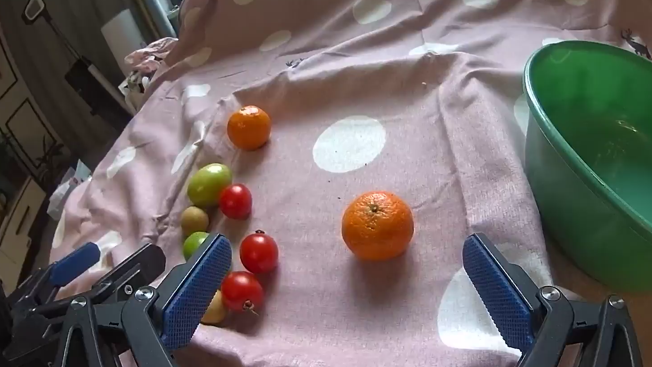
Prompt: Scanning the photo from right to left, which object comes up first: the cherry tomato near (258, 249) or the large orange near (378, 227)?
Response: the large orange

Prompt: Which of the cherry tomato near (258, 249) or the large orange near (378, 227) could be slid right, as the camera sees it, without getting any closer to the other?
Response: the large orange

